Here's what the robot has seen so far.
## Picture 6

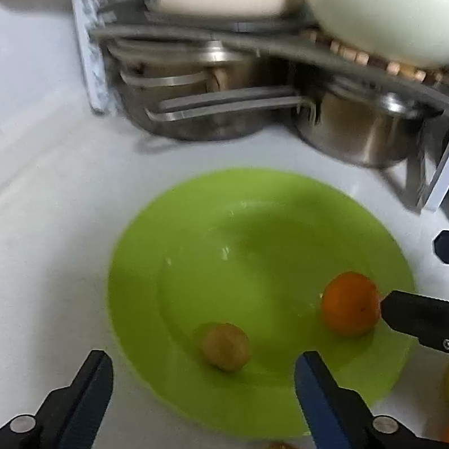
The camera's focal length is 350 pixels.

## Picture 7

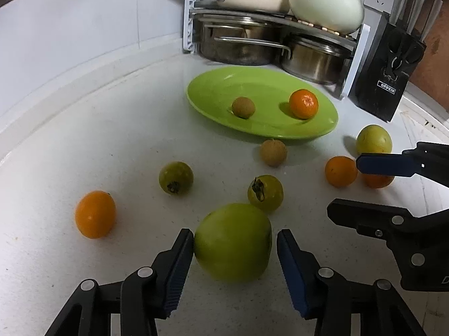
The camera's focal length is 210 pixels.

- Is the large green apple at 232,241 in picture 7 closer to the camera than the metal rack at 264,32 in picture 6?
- yes
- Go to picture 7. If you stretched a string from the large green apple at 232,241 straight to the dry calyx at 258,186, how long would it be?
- approx. 6.1 cm
